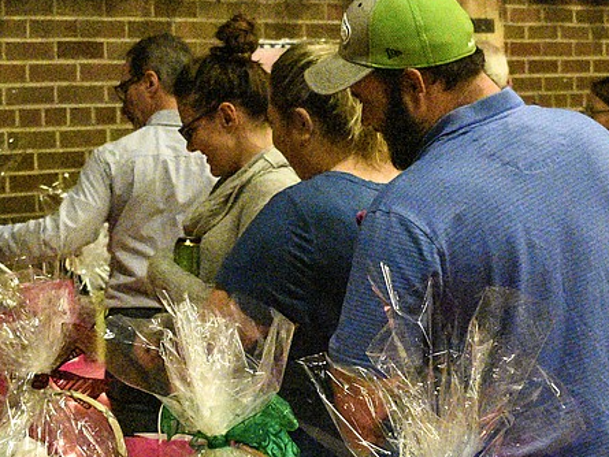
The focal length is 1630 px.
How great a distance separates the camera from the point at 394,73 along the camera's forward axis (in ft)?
7.46

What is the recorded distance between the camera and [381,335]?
191cm

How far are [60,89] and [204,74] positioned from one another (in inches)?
89.1

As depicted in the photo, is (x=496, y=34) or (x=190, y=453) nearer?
(x=190, y=453)

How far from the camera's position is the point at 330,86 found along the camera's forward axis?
2.31 metres

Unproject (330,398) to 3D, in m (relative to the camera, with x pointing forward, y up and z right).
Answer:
(2.03, -0.21, 0.03)

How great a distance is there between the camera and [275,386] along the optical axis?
6.48 feet

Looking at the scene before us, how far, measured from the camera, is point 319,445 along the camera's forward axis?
2626mm

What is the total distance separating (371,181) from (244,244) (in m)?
0.24

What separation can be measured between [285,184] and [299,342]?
2.01 ft

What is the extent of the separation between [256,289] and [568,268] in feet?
2.14

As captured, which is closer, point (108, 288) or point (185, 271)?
point (185, 271)

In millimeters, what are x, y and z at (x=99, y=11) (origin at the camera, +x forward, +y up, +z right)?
(5485, 715, -675)

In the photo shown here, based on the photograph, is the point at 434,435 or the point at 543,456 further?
the point at 543,456

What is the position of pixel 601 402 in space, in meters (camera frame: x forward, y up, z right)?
(2.12, -0.23, 0.39)

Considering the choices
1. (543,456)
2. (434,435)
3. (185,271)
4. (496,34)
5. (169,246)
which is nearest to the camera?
(434,435)

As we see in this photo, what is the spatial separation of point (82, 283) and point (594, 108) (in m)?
1.81

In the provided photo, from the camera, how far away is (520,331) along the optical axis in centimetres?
197

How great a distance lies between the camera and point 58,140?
543 centimetres

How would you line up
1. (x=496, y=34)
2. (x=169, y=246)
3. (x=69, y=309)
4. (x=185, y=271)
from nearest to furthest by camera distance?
(x=69, y=309) → (x=185, y=271) → (x=169, y=246) → (x=496, y=34)

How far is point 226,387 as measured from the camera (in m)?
1.93

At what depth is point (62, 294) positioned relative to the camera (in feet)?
7.97

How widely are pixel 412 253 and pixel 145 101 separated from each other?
8.37 ft
